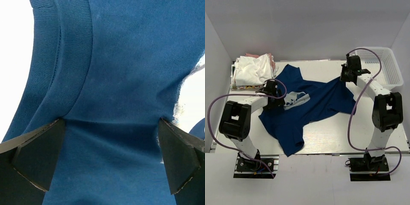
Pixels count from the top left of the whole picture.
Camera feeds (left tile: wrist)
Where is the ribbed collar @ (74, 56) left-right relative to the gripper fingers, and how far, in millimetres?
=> 25 left
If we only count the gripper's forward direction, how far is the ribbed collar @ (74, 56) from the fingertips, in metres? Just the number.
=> 0.024
